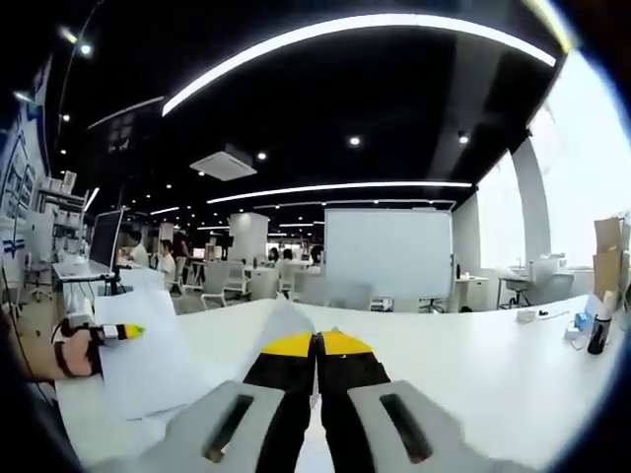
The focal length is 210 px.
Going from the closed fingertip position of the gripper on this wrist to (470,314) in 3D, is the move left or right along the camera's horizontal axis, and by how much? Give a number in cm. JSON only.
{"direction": "right", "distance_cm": 78.6}

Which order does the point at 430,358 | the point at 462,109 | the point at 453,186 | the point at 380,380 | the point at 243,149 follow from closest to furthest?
the point at 380,380 < the point at 430,358 < the point at 462,109 < the point at 243,149 < the point at 453,186

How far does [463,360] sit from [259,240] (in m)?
4.72

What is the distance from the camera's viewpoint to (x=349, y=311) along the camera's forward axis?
1.03m

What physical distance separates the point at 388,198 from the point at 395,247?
4341 millimetres

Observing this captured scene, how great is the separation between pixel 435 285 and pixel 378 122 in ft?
7.59

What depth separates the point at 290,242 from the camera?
4.66 metres

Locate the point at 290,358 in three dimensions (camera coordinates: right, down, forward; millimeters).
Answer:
(-12, 58, 88)

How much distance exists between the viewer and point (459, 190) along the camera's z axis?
13.698ft

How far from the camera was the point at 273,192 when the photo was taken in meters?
4.80

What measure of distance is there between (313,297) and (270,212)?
392.1 centimetres

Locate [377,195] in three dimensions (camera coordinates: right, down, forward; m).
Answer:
(1.576, -1.116, 5.100)

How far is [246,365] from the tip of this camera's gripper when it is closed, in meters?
0.41

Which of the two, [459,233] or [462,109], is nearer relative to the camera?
[462,109]

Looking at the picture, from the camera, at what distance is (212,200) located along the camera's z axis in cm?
496.9

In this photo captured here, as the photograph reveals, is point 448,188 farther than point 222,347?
Yes

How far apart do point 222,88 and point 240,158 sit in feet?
4.64

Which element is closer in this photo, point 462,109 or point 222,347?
point 222,347

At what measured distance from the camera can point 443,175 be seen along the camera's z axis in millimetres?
3599

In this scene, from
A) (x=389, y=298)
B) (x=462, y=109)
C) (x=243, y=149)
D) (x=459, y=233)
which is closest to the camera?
(x=389, y=298)

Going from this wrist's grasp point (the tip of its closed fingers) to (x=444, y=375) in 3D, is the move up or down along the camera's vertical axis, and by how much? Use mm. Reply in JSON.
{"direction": "down", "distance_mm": 262}

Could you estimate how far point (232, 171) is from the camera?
3.46 meters

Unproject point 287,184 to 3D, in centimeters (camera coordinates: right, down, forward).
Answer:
(-67.6, -128.6, 477.6)

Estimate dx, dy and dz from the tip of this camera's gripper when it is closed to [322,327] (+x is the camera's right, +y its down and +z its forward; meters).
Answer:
(0.016, 0.291, 0.629)

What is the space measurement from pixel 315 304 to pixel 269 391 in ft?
4.09

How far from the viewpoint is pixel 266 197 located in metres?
4.88

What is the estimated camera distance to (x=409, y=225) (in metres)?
1.32
